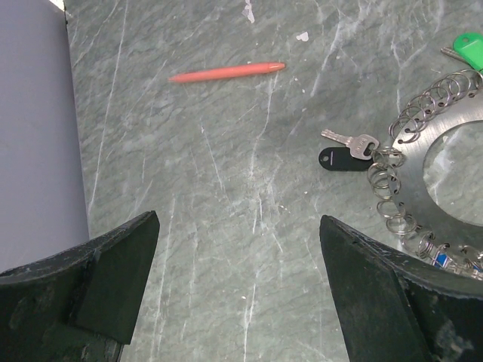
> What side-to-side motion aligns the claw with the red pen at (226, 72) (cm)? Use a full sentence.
For the fingers to line up with the red pen at (226, 72), the hand should shift 2.1 centimetres to the left.
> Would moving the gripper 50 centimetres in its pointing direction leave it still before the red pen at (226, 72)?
No.
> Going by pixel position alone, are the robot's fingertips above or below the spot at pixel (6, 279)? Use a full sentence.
The robot's fingertips appear above the spot at pixel (6, 279) in the image.
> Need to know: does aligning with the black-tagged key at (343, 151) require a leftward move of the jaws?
No.
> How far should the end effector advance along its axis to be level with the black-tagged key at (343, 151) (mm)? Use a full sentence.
Only counting the approach direction, the black-tagged key at (343, 151) is forward of the fingertip plane by 118 millimetres.
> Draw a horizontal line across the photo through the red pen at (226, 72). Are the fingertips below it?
Yes.
